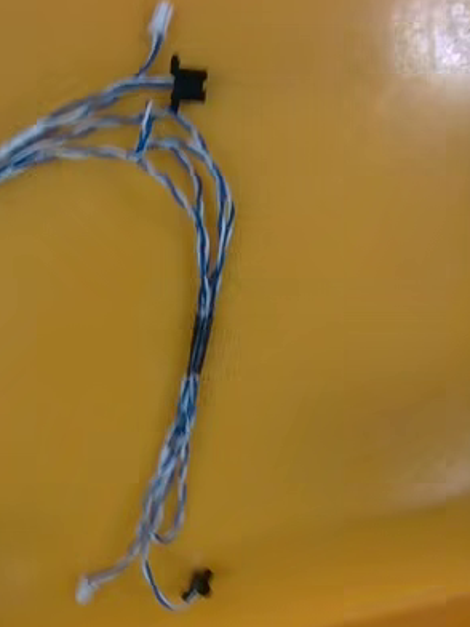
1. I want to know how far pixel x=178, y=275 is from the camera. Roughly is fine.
20 cm
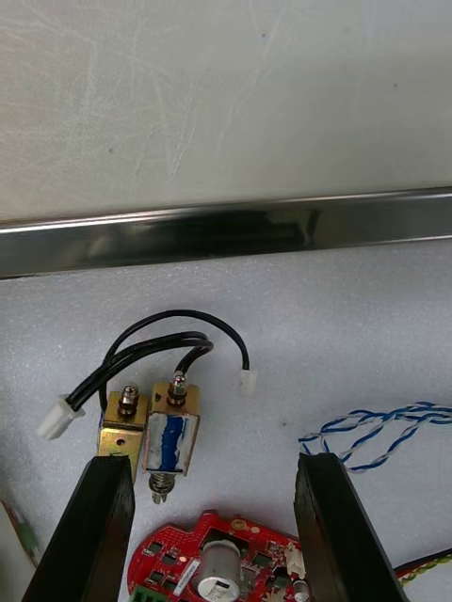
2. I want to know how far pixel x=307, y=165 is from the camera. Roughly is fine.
10 cm
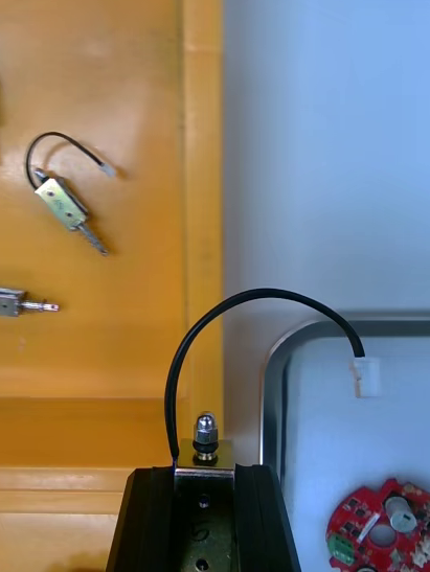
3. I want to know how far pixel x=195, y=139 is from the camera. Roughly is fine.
18 cm
